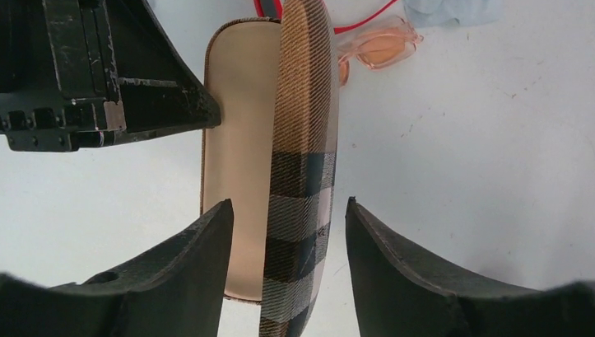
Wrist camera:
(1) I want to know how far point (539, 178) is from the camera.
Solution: 416 millimetres.
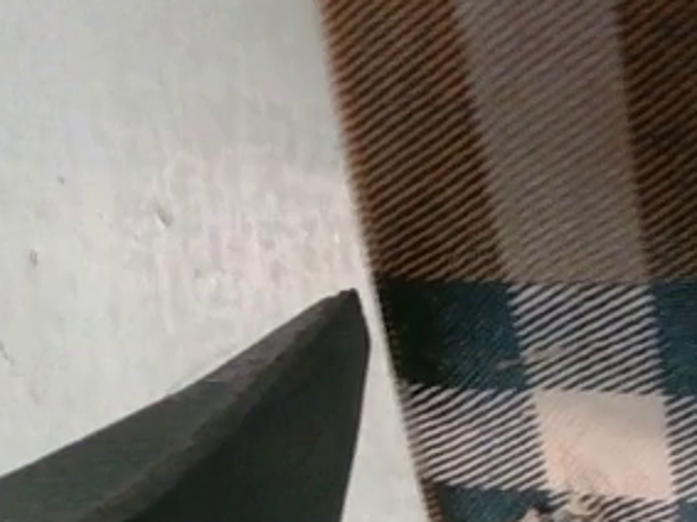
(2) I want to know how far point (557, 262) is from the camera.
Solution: 128 millimetres.
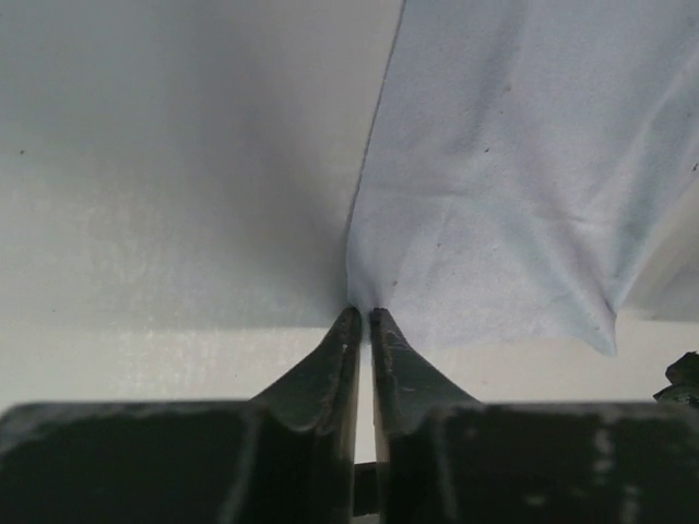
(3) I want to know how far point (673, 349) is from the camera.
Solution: 232 millimetres.
